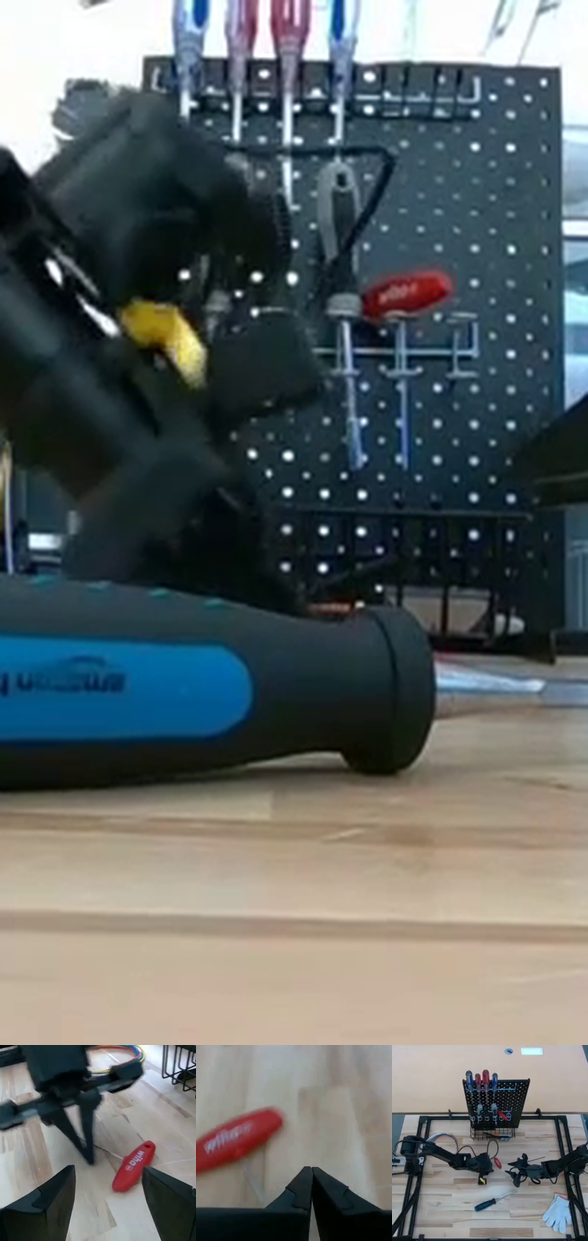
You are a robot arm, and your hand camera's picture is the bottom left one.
aim check on the thin metal shaft @ <114, 1154>, tolerance 0.02 m
Write 1 for yes and 0 for no.
Answer: 0
Is the red handle @ <133, 1166> still farther away than 0.04 m along the line the tool tip is pointing? Write 1 for yes and 0 for no.
Answer: 1
Compared with the jaws, is the red handle @ <133, 1166> on the left or the right?
Answer: right
